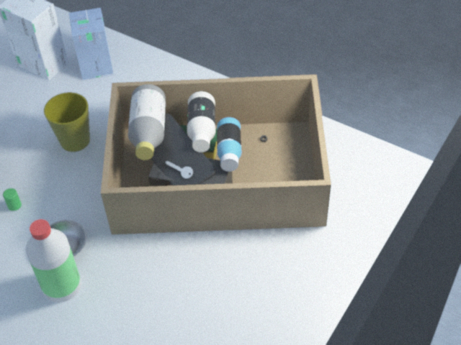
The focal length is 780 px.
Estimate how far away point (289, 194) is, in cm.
129.3
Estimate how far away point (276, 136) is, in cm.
150.2
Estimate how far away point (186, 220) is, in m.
1.344
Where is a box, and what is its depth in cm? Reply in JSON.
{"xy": [34, 36], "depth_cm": 153.1}
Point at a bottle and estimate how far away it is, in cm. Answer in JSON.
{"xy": [201, 120], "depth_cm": 136.6}
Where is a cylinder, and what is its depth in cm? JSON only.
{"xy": [11, 199], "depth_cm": 138.4}
